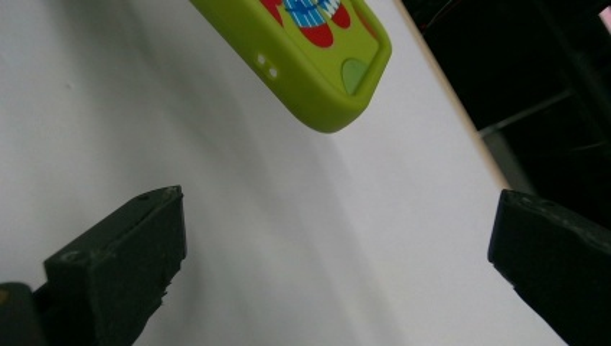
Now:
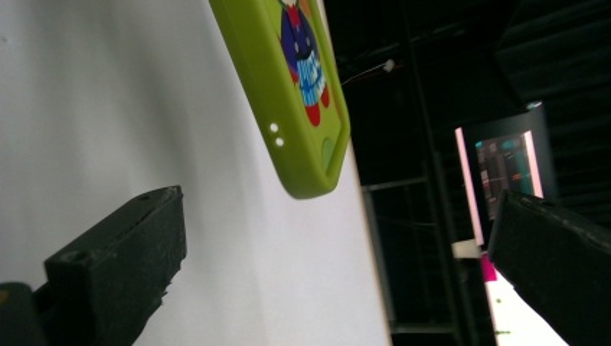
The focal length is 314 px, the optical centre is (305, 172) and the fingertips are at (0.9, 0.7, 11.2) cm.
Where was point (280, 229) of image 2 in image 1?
[371, 186]
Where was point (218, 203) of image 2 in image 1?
[292, 174]
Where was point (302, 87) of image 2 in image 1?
[290, 9]
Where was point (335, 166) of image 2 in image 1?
[366, 84]
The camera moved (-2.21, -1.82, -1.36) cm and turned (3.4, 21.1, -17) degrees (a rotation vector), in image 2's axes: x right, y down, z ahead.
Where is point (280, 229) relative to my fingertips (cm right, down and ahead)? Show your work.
Match in image 1: (371, 186)
Lens distortion: small
With the camera's turn undone = (371, 186) rotated by (-3.4, -21.1, 17) degrees = (246, 206)
Shift in x = 246 - 280 = -34 px
Pixels from centre = 246 - 305 = -59 px
Depth = (focal length * move right - pixels from centre * move ahead) / shift = (314 * (-2.21) - (-59) * (-1.36)) / (-34) = (-693.94 - 80.24) / (-34) = -774.18 / (-34) = 22.8 cm
Right of the camera = (x - centre x) * depth / focal length = (280 - 305) * 22.8 / 314 = -1.8 cm
Down from the camera = (y - centre y) * depth / focal length = (229 - 172) * 22.8 / 314 = 4.1 cm
From the fingertips = (right, down, depth) - fingertips = (-1.8, 4.1, 22.8) - (0.9, 0.7, 11.2) = (-2.7, 3.4, 11.6) cm
Would the fingertips close on that exact spot? no
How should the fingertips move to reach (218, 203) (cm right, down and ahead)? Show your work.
Match in image 1: (292, 174)
Lens distortion: small
With the camera's turn undone = (292, 174) rotated by (-3.4, -21.1, 17) degrees = (167, 171)
Shift in x = 167 - 218 = -51 px
Pixels from centre = 167 - 305 = -138 px
Depth = (focal length * move right - pixels from centre * move ahead) / shift = (314 * (-2.21) - (-138) * (-1.36)) / (-51) = (-693.94 - 187.68) / (-51) = -881.62 / (-51) = 17.3 cm
Right of the camera = (x - centre x) * depth / focal length = (218 - 305) * 17.3 / 314 = -4.8 cm
Down from the camera = (y - centre y) * depth / focal length = (203 - 172) * 17.3 / 314 = 1.7 cm
From the fingertips = (right, down, depth) - fingertips = (-4.8, 1.7, 17.3) - (0.9, 0.7, 11.2) = (-5.7, 1.0, 6.1) cm
Would the fingertips close on that exact spot? no
